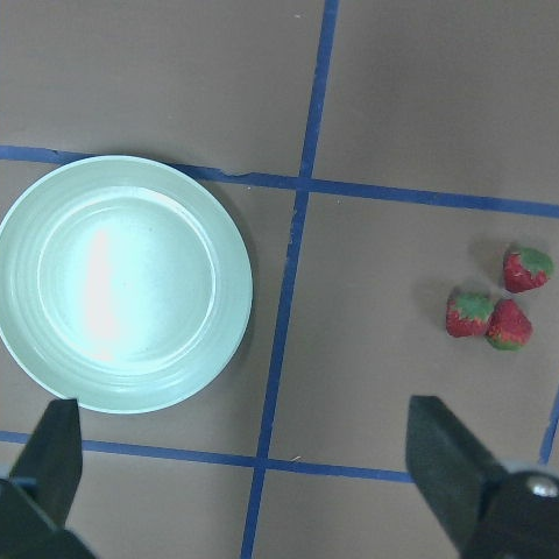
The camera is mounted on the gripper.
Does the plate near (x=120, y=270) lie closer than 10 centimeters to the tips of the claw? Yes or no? no
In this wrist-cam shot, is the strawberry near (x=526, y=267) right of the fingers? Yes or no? yes
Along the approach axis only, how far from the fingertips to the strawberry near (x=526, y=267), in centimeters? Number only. 24.9
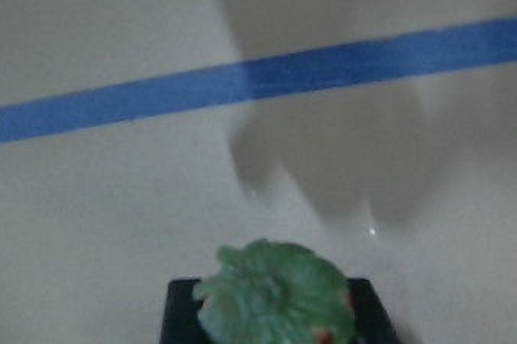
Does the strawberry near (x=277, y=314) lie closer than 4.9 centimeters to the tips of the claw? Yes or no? yes
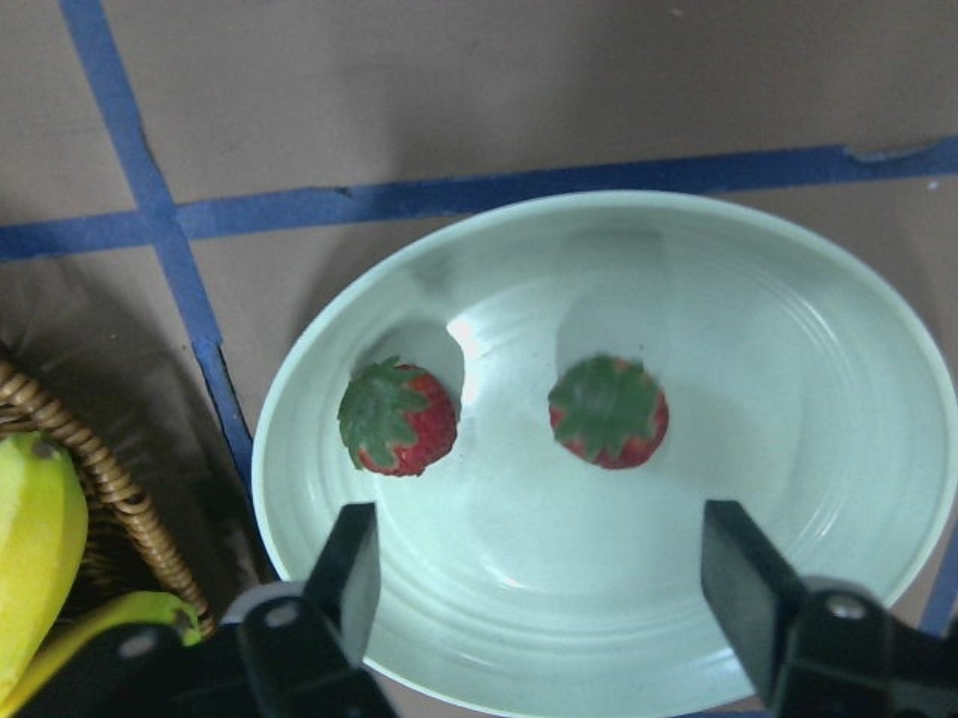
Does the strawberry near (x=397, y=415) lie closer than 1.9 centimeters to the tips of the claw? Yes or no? no
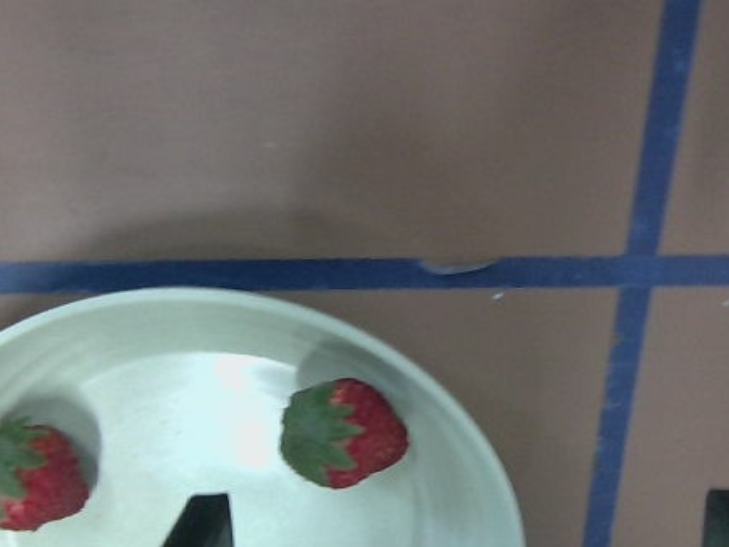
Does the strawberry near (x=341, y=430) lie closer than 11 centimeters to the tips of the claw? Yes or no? yes
